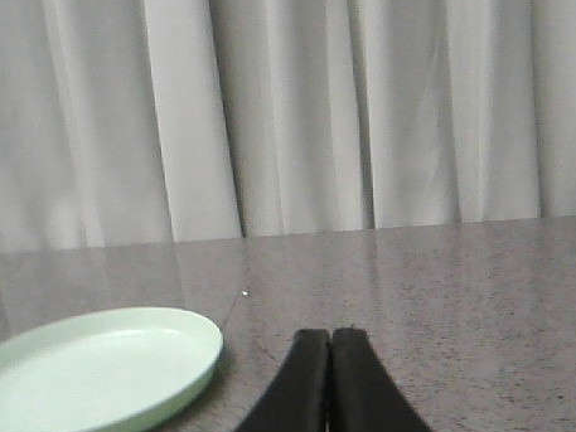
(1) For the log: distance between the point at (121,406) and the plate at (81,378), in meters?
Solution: roughly 0.064 m
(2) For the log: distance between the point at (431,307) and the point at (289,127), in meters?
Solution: roughly 0.337 m
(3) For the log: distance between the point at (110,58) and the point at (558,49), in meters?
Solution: roughly 0.549 m
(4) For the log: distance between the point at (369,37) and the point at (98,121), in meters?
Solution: roughly 0.352 m
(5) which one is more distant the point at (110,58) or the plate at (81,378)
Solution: the point at (110,58)
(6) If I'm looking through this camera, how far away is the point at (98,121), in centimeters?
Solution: roughly 79.9 cm
